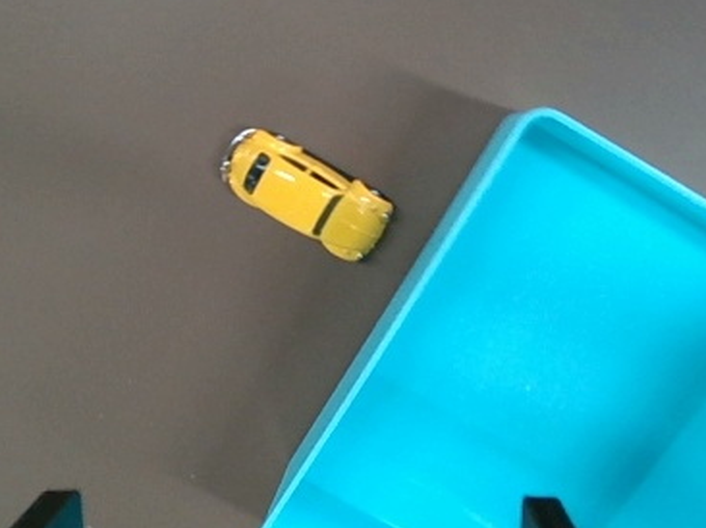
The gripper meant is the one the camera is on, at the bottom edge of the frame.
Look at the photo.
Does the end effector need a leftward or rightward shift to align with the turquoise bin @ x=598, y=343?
Right.
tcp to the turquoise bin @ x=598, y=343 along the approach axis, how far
327 mm.
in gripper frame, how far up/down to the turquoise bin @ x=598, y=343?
Down: 48 mm.
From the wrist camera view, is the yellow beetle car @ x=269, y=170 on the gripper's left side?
Yes.
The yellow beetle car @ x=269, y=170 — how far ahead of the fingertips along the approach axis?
298 mm.
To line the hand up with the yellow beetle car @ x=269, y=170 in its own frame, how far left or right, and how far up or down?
Left: 40 mm, up: 68 mm.
